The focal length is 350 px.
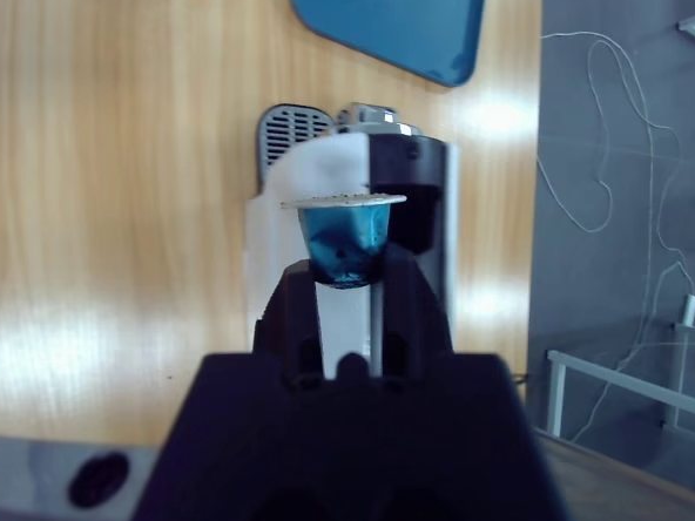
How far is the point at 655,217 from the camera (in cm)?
203.5

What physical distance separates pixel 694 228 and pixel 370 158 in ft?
10.194

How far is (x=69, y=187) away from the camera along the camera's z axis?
11.53 inches

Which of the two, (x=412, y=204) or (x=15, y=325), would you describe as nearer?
(x=412, y=204)

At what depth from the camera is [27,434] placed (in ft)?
0.948

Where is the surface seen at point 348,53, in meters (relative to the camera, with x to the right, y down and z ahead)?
(0.001, -0.224, 0.384)

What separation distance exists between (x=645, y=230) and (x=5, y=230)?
2.647m

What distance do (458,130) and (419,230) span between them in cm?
32.8

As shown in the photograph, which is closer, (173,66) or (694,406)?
(173,66)

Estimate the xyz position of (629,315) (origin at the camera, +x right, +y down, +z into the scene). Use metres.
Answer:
(1.657, 0.320, 2.007)

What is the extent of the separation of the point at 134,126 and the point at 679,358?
3.290 m

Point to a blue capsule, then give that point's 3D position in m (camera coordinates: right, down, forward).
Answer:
(348,244), at (0.000, -0.005, 0.112)

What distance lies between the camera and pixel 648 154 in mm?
1953

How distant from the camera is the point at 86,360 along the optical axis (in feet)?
1.004

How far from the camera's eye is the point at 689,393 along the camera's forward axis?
243.3 cm

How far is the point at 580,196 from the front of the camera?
67.94 inches

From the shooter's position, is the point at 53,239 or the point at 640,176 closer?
the point at 53,239

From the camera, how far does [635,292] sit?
2.013 m
